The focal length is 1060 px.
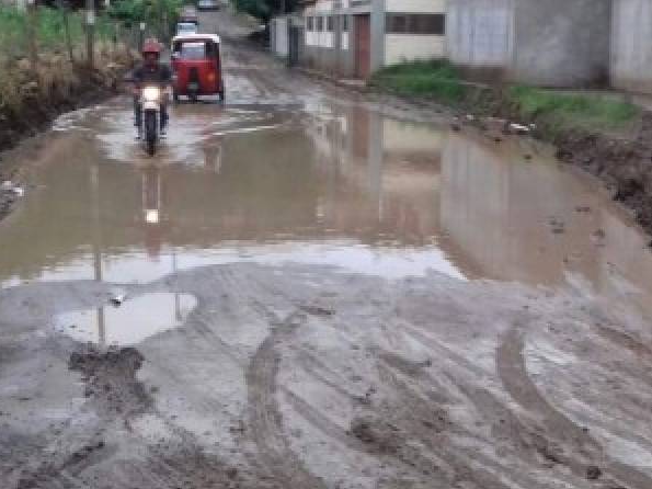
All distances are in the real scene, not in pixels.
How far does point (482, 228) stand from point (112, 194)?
500cm

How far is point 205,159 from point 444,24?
24980 millimetres

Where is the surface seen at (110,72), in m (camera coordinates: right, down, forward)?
(-7.32, -5.82, 36.13)

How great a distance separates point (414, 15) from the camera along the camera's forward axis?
41759 mm

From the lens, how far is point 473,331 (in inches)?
317

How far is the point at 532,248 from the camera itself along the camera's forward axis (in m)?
11.5

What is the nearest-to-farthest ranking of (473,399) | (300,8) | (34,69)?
1. (473,399)
2. (34,69)
3. (300,8)

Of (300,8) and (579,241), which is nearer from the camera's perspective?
(579,241)

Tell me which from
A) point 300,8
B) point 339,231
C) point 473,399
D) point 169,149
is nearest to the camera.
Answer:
point 473,399

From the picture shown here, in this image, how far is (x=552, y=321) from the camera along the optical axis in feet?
27.7

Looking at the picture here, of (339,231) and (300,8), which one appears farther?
(300,8)

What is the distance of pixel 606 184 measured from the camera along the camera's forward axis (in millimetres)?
16607

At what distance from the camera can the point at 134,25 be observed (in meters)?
54.0

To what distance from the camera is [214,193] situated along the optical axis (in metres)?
14.4

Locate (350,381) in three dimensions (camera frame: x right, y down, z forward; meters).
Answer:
(0.15, 0.87, 6.79)

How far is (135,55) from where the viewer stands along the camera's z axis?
47.8 meters

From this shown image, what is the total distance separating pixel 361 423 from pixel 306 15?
56.5 metres

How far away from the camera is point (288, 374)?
6.91 metres

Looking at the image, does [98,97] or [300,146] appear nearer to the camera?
[300,146]

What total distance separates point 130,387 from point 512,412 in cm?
233

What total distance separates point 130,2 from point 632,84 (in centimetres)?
3750

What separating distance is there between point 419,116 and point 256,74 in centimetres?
2311

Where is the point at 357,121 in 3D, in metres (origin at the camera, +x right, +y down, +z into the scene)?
(0.81, -3.16, 27.15)
